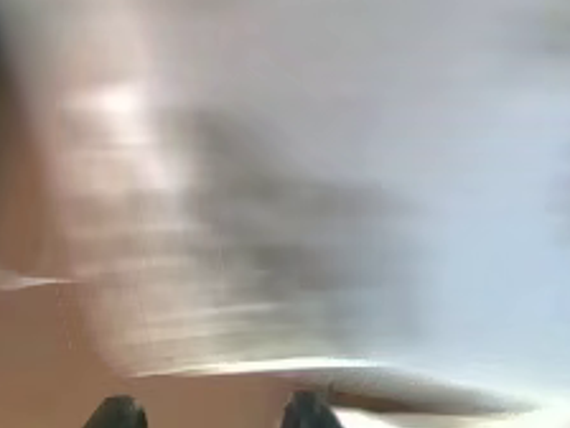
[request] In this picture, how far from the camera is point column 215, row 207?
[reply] roughly 18.8 centimeters
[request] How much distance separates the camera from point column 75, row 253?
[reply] roughly 20.7 centimeters
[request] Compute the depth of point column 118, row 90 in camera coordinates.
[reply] roughly 18.5 centimeters
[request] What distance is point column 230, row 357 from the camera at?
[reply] roughly 20.1 centimeters
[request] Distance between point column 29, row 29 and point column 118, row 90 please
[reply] roughly 2.8 centimeters
